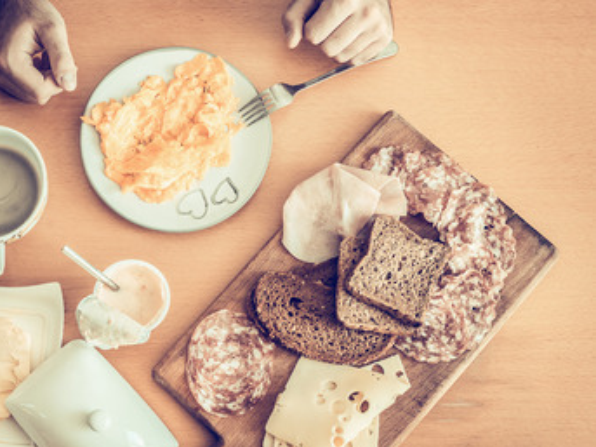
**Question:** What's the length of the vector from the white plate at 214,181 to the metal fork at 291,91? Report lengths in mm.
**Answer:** About 133 millimetres apart.

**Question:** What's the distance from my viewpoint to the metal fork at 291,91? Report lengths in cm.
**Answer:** 83.8 centimetres from the camera.

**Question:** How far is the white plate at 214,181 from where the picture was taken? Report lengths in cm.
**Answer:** Around 82.3 centimetres.

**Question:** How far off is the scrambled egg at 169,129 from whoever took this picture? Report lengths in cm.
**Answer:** Somewhere near 82.4 centimetres.

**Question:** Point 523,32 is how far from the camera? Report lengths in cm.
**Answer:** It's roughly 86.9 centimetres from the lens.

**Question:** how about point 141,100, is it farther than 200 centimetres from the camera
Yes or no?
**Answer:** No.

